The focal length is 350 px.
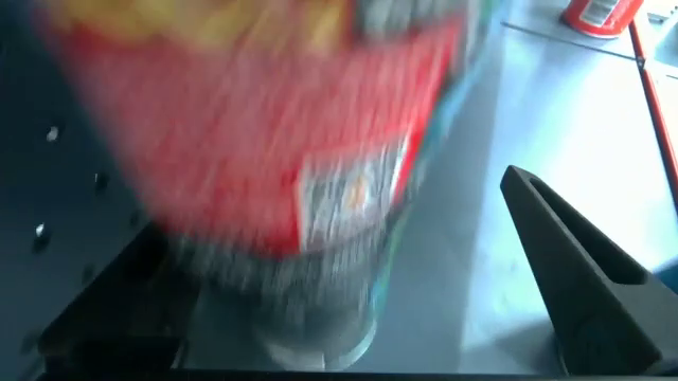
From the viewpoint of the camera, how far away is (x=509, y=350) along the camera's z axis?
7.11 inches

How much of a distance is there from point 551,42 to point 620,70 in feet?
0.240

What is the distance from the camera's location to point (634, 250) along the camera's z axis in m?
0.227

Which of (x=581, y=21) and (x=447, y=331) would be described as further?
(x=581, y=21)

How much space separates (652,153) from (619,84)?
0.099 meters

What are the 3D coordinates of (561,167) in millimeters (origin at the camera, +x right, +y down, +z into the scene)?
(169, -19, 265)

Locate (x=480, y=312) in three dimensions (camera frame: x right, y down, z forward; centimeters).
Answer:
(7.8, 6.6, 19.2)

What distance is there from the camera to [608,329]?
0.247ft

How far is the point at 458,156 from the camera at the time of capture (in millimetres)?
260

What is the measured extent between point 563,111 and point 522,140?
67 millimetres

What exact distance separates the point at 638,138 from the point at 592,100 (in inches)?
2.04

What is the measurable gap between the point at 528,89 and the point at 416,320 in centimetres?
25.2

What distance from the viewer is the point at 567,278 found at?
8.9 cm

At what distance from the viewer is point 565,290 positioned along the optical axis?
0.090 meters

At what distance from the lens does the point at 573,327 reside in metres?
0.087

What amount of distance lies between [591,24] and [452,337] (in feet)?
1.344

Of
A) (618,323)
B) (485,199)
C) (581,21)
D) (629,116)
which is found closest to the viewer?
(618,323)

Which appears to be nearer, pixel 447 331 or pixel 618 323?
pixel 618 323

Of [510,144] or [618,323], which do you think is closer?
[618,323]

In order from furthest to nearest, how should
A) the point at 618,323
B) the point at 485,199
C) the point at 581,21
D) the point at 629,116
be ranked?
the point at 581,21 → the point at 629,116 → the point at 485,199 → the point at 618,323

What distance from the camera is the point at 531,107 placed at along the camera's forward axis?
306mm

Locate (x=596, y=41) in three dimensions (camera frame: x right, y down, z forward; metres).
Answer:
(0.291, -0.171, 0.393)

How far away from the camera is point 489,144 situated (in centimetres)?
27.2
